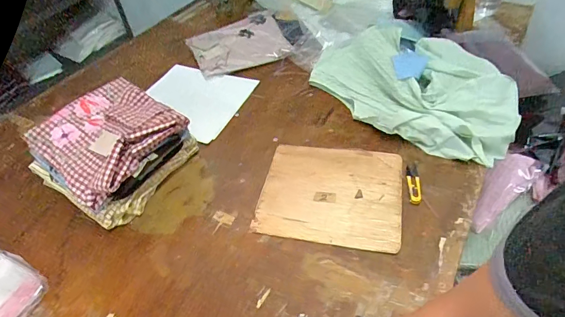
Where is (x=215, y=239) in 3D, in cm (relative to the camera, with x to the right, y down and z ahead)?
(-13.1, 15.8, 72.0)

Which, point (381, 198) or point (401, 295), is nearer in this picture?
point (401, 295)

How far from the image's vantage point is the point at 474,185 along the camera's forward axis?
2.443 feet

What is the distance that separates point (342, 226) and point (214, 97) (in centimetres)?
58.0

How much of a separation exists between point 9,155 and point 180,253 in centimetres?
52.7

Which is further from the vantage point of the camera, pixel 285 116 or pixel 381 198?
pixel 285 116

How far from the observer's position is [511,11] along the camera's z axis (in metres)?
1.23

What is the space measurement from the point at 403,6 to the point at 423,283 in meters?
0.82

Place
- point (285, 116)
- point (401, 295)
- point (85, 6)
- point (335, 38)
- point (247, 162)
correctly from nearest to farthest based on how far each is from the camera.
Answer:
point (401, 295), point (247, 162), point (285, 116), point (335, 38), point (85, 6)

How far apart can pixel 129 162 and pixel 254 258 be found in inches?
12.10

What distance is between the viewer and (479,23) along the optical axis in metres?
1.21

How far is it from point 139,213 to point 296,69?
1.926 ft

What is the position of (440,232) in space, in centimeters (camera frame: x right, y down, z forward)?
(29.5, 13.9, 69.0)

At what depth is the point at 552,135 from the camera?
1.10m

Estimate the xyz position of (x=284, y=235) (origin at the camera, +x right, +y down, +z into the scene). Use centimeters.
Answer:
(0.3, 14.8, 70.8)

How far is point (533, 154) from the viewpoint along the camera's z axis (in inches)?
43.43

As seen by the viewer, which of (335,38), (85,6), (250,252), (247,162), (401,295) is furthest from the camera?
(85,6)

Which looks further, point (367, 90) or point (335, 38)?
point (335, 38)

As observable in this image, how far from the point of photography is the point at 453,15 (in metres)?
1.09

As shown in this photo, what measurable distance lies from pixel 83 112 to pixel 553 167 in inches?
48.56

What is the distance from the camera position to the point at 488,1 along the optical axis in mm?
1163

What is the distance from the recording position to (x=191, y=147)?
2.837ft

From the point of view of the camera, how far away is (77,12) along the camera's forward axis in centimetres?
200.8
